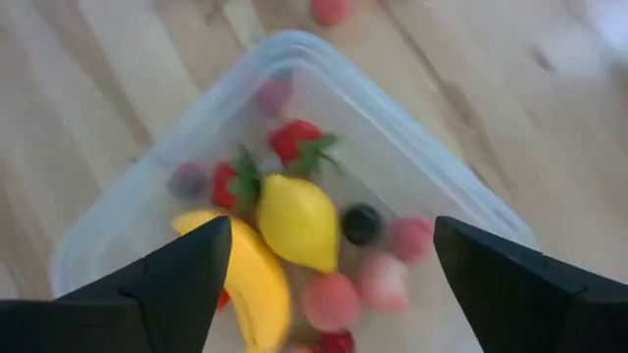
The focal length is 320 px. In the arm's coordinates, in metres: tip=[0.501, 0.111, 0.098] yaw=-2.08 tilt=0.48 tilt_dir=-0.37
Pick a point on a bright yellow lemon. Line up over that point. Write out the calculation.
Bright yellow lemon: at (298, 223)
Spot straight below the gripper: (340, 223)
Error right in the picture ≈ -0.022 m
Error up in the picture ≈ 0.000 m
Picture right, in the arm's axes = (cos(yaw), sin(yaw)) = (cos(-2.08), sin(-2.08)) = (-0.487, -0.873)
Picture up, in the arm's axes = (-sin(yaw), cos(yaw)) = (0.873, -0.487)
Move = error right · picture right + error up · picture up = -0.022 · (-0.487, -0.873) + 0.000 · (0.873, -0.487) = (0.011, 0.019) m
New position = tip + move = (0.501, 0.111) + (0.011, 0.019) = (0.512, 0.130) m
Length of the move = √(0.011² + 0.019²) = 0.022 m
Already lined up (within 0.02 m)? 0.022 ≥ 0.02, so no
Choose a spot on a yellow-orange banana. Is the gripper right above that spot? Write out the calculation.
Yellow-orange banana: at (243, 277)
Spot straight below the gripper: (340, 223)
Error right in the picture ≈ -0.052 m
Error up in the picture ≈ -0.029 m
Picture right, in the arm's axes = (cos(yaw), sin(yaw)) = (cos(-2.08), sin(-2.08)) = (-0.487, -0.873)
Picture up, in the arm's axes = (-sin(yaw), cos(yaw)) = (0.873, -0.487)
Move = error right · picture right + error up · picture up = -0.052 · (-0.487, -0.873) + (-0.029) · (0.873, -0.487) = (0.000, 0.060) m
New position = tip + move = (0.501, 0.111) + (0.000, 0.060) = (0.501, 0.171) m
Length of the move = √(0.000² + 0.060²) = 0.060 m
Lined up (within 0.02 m)? 0.060 ≥ 0.02, so no
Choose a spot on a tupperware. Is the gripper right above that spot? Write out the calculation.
Tupperware: at (128, 224)
Spot straight below the gripper: (340, 223)
Error right in the picture ≈ -0.139 m
Error up in the picture ≈ -0.002 m
Picture right, in the arm's axes = (cos(yaw), sin(yaw)) = (cos(-2.08), sin(-2.08)) = (-0.487, -0.873)
Picture up, in the arm's axes = (-sin(yaw), cos(yaw)) = (0.873, -0.487)
Move = error right · picture right + error up · picture up = -0.139 · (-0.487, -0.873) + (-0.002) · (0.873, -0.487) = (0.066, 0.122) m
New position = tip + move = (0.501, 0.111) + (0.066, 0.122) = (0.567, 0.233) m
Length of the move = √(0.066² + 0.122²) = 0.139 m
Lined up (within 0.02 m)? 0.139 ≥ 0.02, so no
